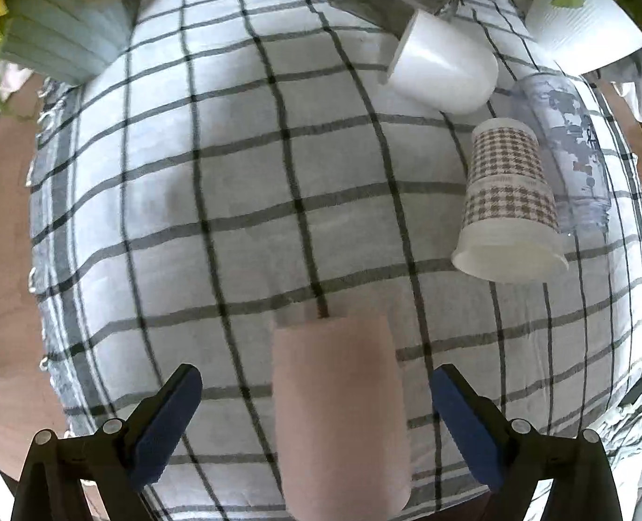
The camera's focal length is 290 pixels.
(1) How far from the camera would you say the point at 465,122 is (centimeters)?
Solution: Around 18.6 cm.
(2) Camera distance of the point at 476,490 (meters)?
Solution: Approximately 0.164 m.
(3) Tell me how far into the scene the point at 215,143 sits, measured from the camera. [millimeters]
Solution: 177 mm.
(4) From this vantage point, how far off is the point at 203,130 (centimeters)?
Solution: 17.7 cm, roughly.
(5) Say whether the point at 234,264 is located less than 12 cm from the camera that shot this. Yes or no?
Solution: No.
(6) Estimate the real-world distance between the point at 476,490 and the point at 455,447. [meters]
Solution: Around 0.070 m.
